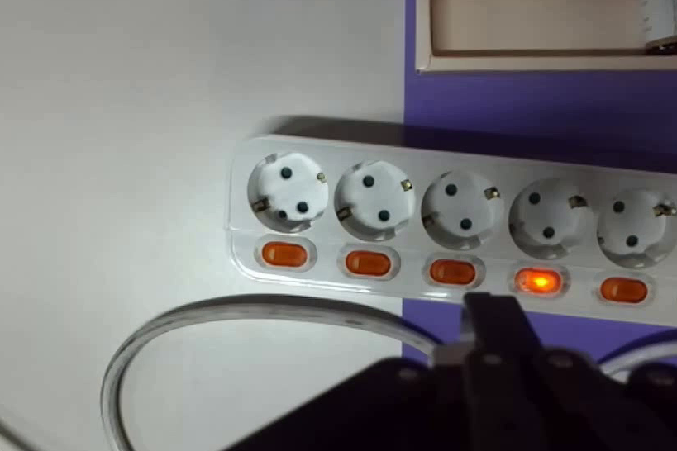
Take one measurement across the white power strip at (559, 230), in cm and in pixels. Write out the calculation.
Actual span ≈ 7.3 cm
Edge pixels: (551, 313), (567, 164)
Span in pixels = √((567 − 551)² + (313 − 164)²) = 150 px
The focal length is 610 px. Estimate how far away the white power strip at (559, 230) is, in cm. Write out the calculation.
Depth = focal length × actual span ÷ span in pixels = 610 × 7.3 ÷ 150 = 29.7 cm
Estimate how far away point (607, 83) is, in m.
0.313
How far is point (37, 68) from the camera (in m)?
0.323
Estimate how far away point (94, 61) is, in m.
0.322
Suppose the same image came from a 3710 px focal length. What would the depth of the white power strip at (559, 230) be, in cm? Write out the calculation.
Depth = focal length × actual span ÷ span in pixels = 3710 × 7.3 ÷ 150 = 180.6 cm
